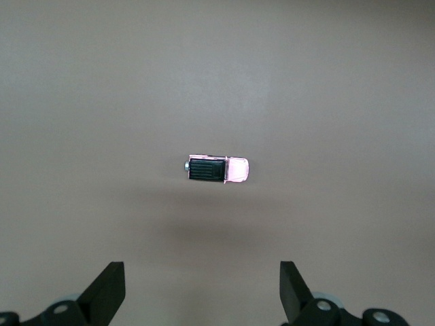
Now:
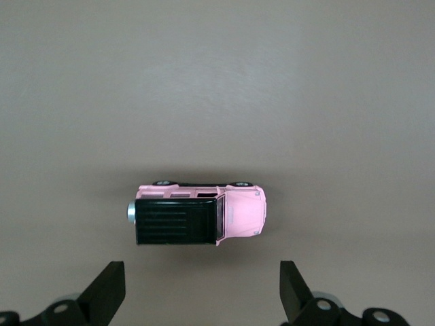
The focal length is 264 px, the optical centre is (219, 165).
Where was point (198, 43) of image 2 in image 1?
[218, 90]
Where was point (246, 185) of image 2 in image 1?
[239, 156]
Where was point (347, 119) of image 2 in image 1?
[289, 126]
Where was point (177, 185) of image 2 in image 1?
[206, 155]
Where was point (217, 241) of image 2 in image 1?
[224, 180]
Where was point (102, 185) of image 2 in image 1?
[171, 155]
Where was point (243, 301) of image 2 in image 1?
[237, 216]
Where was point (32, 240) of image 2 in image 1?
[136, 180]
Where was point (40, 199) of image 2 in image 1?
[142, 160]
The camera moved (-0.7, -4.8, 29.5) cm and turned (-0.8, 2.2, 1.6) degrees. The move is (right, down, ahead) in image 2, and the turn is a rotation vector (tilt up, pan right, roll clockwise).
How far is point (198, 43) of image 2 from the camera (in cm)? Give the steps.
Match in image 1: (218, 90)
Lens distortion: small
Without the rotation = (218, 90) rotated by (0.8, -2.2, -1.6) degrees = (206, 86)
Disparity in y = 86 - 43 = 43 px
Pixels from centre = 86 - 165 = -79 px
Depth = (focal length * move down - pixels from centre * move ahead) / disparity = (264 * (-4.8) - (-79) * 29.5) / 43 = (-1267.2 - (-2330.5)) / 43 = 1063.3 / 43 = 24.7 cm
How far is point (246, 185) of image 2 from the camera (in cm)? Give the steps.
Match in image 1: (239, 156)
Lens distortion: small
Without the rotation = (239, 156) rotated by (0.8, -2.2, -1.6) degrees = (229, 152)
Disparity in y = 152 - 185 = -33 px
Pixels from centre = 152 - 165 = -13 px
Depth = (focal length * move down - pixels from centre * move ahead) / disparity = (264 * (-4.8) - (-13) * 29.5) / (-33) = (-1267.2 - (-383.5)) / (-33) = -883.7 / (-33) = 26.8 cm
